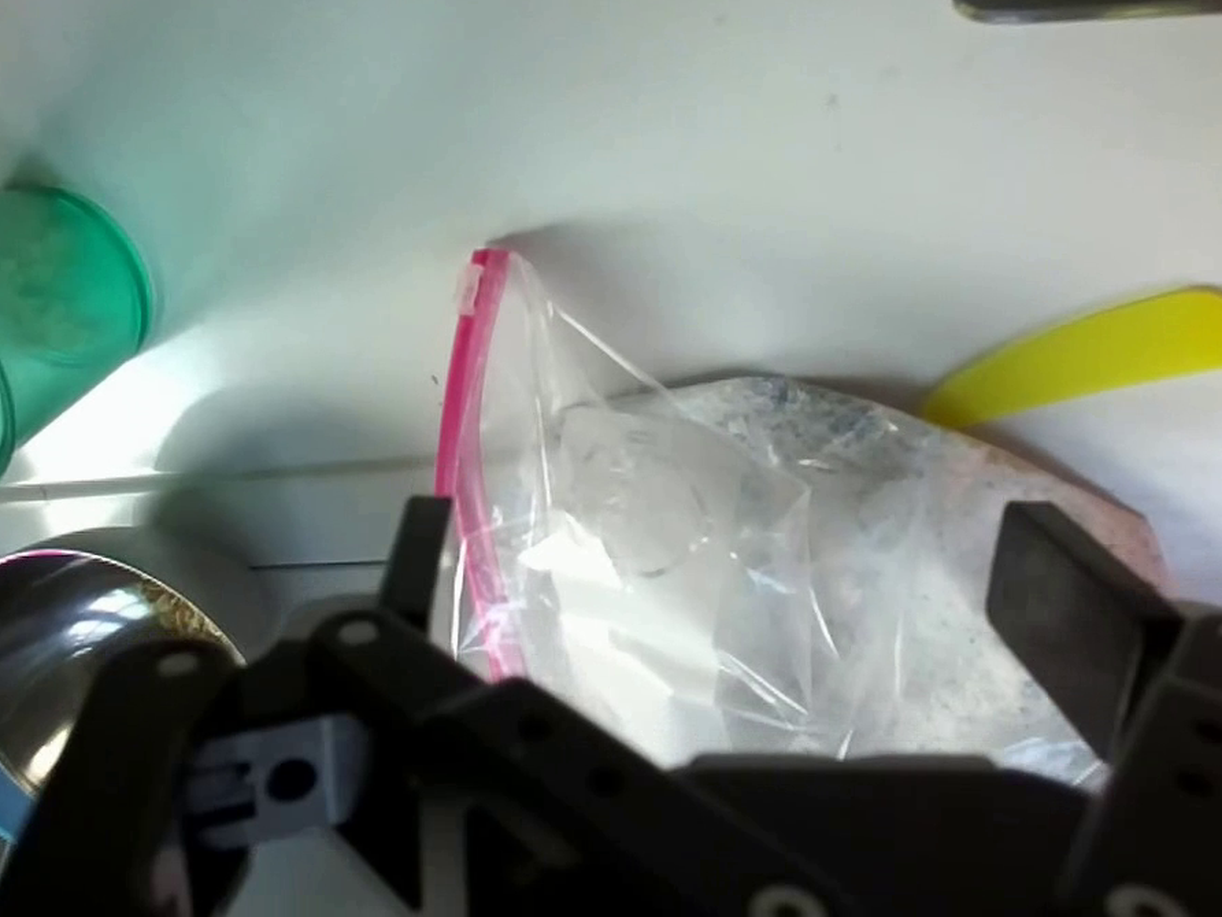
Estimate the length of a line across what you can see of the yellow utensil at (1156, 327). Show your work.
Physical size ≈ 2.3 cm
Opposite edges: (1151, 297), (1167, 380)
Apparent size = √((1167 − 1151)² + (380 − 297)²) = 85 px
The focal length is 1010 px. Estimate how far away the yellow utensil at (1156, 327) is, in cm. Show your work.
Depth = focal length × physical size / apparent size = 1010 × 2.3 / 85 = 27.3 cm
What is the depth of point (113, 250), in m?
0.316
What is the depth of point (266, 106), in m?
0.291
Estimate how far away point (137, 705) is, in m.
0.100
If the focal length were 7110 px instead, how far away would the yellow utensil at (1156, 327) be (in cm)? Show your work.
Depth = focal length × physical size / apparent size = 7110 × 2.3 / 85 = 192.4 cm
